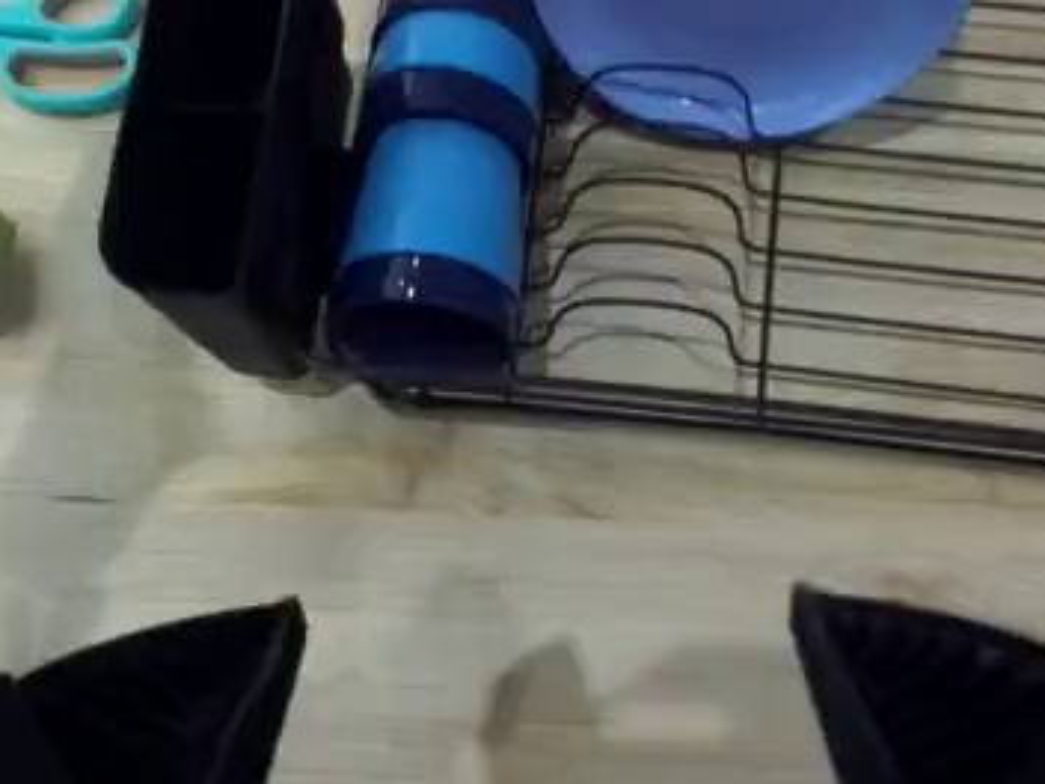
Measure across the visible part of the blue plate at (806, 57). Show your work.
True span ≈ 14.5 cm
Edge pixels: (574, 69), (921, 69)
Apparent span = 921 - 574 = 347 px
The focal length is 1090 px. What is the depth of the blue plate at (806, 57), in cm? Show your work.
Distance from the camera = focal length * true span / apparent span = 1090 * 14.5 / 347 = 45.5 cm
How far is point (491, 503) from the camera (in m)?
0.48
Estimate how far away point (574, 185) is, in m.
0.51
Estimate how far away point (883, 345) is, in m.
0.49
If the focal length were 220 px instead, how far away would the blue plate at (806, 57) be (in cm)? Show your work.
Distance from the camera = focal length * true span / apparent span = 220 * 14.5 / 347 = 9.2 cm
